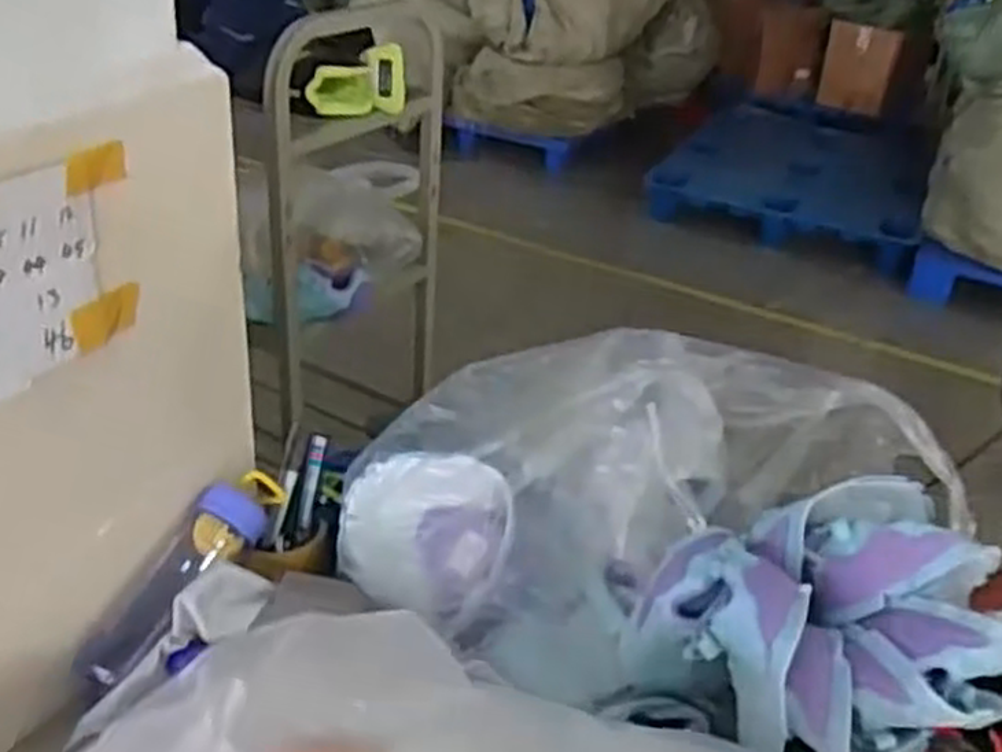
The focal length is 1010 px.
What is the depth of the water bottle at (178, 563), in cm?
81.4
